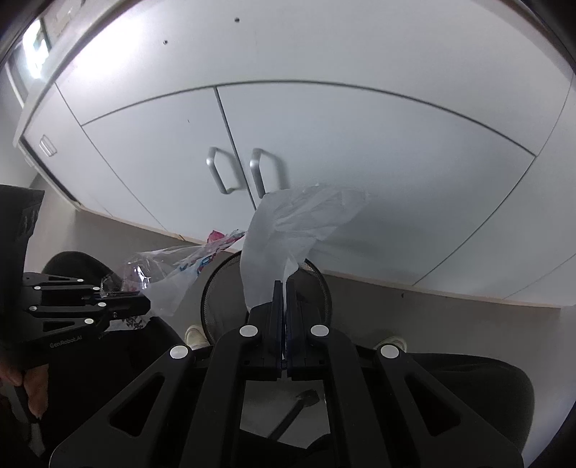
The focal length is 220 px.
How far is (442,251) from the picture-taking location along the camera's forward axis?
14.04 inches

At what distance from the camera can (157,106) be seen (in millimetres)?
220

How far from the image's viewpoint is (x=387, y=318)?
52.6 centimetres

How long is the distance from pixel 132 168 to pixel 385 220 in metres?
0.503

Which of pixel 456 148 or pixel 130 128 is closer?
pixel 456 148

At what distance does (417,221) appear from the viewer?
0.308m

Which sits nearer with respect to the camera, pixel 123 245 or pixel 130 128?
pixel 130 128

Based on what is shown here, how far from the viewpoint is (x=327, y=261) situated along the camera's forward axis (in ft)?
1.710

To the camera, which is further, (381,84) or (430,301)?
(430,301)

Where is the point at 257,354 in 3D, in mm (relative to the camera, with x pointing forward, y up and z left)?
(70, -43, 11)

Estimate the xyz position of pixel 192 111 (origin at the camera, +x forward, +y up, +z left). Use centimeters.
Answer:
(22.3, 15.3, 11.8)

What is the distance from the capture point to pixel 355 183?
0.936ft

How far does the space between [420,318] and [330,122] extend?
579 millimetres

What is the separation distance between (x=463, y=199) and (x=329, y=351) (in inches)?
11.94

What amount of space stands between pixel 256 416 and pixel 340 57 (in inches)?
27.97

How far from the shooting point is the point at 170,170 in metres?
0.344

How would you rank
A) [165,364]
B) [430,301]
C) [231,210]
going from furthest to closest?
[430,301] → [231,210] → [165,364]

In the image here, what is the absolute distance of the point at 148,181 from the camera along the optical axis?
397mm

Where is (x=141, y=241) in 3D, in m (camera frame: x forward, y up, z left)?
(0.703, -0.022, 0.557)

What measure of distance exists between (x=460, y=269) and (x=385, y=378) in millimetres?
495

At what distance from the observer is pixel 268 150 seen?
0.264m

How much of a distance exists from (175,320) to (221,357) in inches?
23.70

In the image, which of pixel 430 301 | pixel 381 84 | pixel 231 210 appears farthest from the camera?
pixel 430 301
